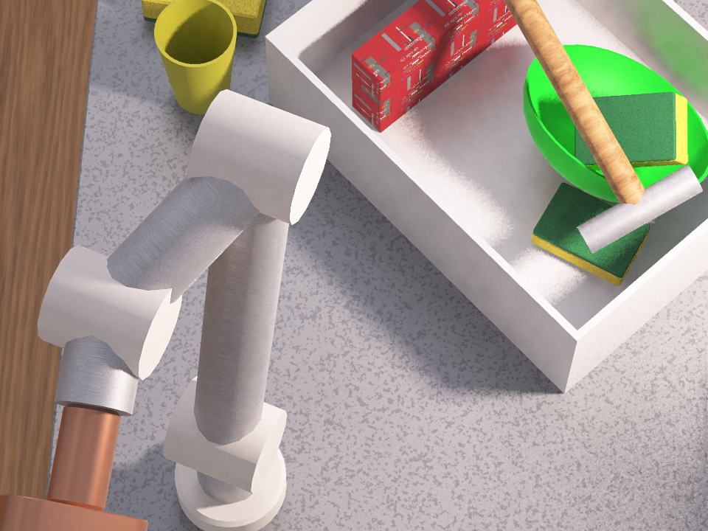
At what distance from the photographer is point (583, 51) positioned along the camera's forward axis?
210.5 cm

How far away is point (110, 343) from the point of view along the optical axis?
5.184 ft

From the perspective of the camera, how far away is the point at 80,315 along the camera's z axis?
5.183 ft

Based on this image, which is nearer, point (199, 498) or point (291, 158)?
point (291, 158)

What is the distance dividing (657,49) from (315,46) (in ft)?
1.05

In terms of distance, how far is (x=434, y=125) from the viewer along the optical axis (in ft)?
6.97

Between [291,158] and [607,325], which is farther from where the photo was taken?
[607,325]

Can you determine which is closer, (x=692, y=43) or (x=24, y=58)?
(x=692, y=43)

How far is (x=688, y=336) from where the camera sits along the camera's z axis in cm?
203.7

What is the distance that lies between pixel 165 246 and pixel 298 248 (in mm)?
499

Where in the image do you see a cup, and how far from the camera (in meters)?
[197,44], 2.117 meters

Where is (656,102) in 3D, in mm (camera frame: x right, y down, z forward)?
(268, -144, 2004)

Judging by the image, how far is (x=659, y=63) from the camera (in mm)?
2129

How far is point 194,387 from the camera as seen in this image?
184.2 centimetres

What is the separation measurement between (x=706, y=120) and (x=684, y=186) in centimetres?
19.7

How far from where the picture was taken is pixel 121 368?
158.3cm

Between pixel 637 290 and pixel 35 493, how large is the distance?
115.6 cm

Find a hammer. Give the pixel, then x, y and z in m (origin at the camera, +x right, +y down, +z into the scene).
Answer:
[599,139], at (0.213, -0.109, 1.959)

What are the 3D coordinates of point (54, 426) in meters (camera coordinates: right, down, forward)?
(-0.265, 0.143, 1.997)
